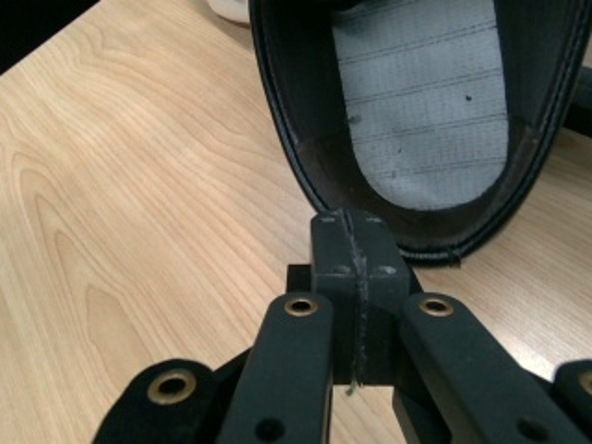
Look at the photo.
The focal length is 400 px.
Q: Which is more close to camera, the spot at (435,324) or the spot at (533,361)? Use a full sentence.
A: Between the spot at (435,324) and the spot at (533,361), the one closer to the camera is the spot at (435,324).
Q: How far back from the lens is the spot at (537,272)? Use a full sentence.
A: The camera's distance to the spot at (537,272) comes out to 16.1 cm.
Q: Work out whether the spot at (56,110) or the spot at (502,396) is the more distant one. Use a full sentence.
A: From the camera's viewpoint, the farther of the spot at (56,110) and the spot at (502,396) is the spot at (56,110).
